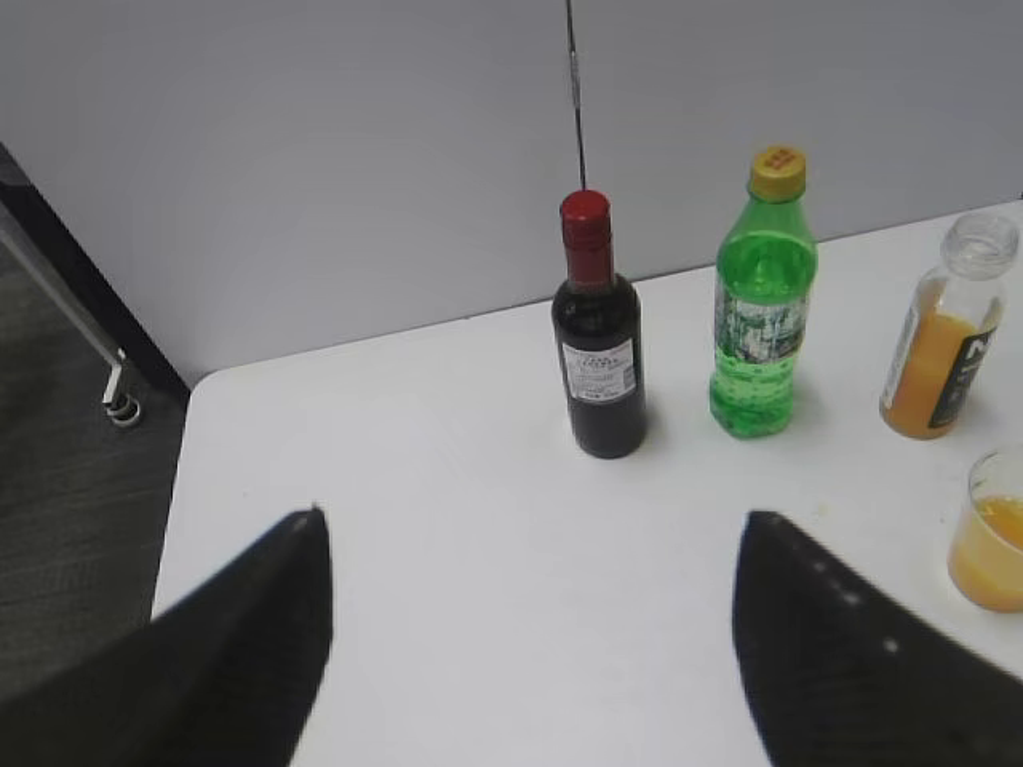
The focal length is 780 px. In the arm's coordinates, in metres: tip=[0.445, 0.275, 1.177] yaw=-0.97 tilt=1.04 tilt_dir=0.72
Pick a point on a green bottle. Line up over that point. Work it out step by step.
Green bottle: at (769, 251)
Spot straight below the gripper: below the image
Error right in the image ≈ 0.106 m
Error up in the image ≈ 0.292 m
Image right, in the arm's axes = (cos(yaw), sin(yaw)) = (cos(-0.97), sin(-0.97)) = (0.565, -0.825)
Image up, in the arm's axes = (-sin(yaw), cos(yaw)) = (0.825, 0.565)
Move = error right × image right + error up × image up = 0.106 × (0.565, -0.825) + 0.292 × (0.825, 0.565) = (0.301, 0.078) m
Target = tip + move = (0.445, 0.275) + (0.301, 0.078) = (0.746, 0.353) m
Length of the move = √(0.301² + 0.078²) = 0.311 m
Lined up before moving (within 0.02 m)? 0.311 ≥ 0.02, so no
